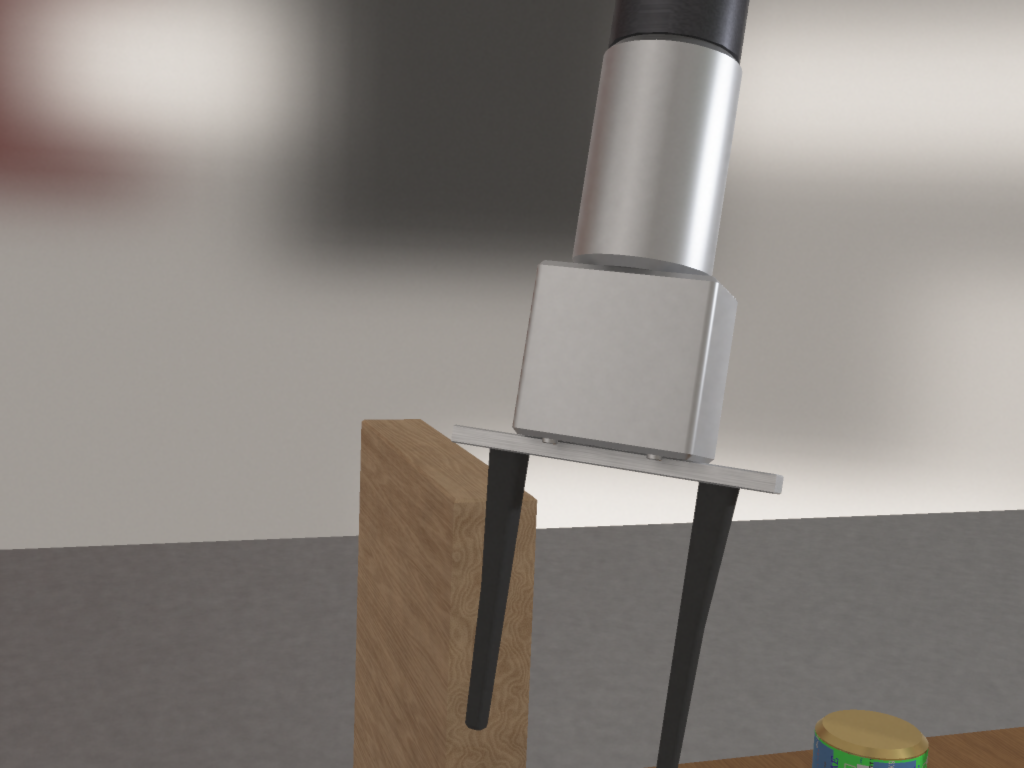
[INFO] nearer to lens (the point at (901, 650) / the point at (861, 763)): The point at (861, 763).
[INFO] farther object (the point at (5, 624) | the point at (685, 336)): The point at (5, 624).
[INFO] further back: the point at (252, 766) or the point at (162, 550): The point at (162, 550).
